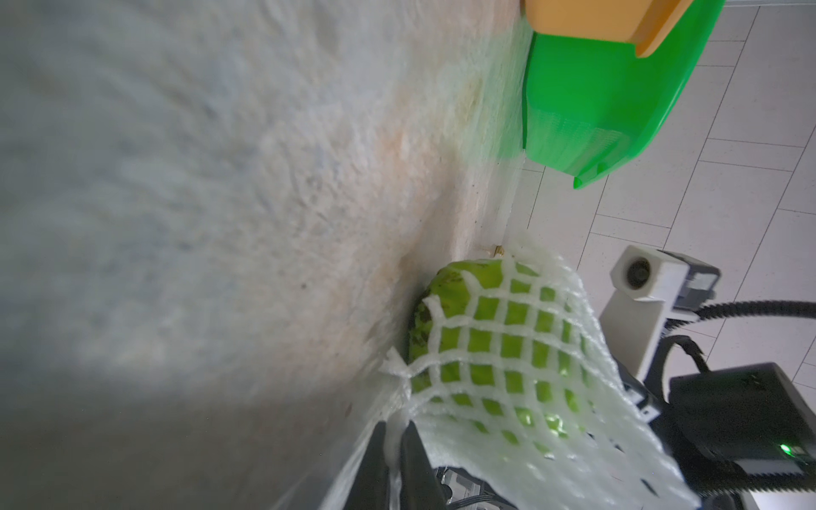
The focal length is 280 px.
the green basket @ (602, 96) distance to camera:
20.5 cm.
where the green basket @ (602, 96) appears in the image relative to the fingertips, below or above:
Above.
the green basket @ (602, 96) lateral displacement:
Right: 14.8 cm.
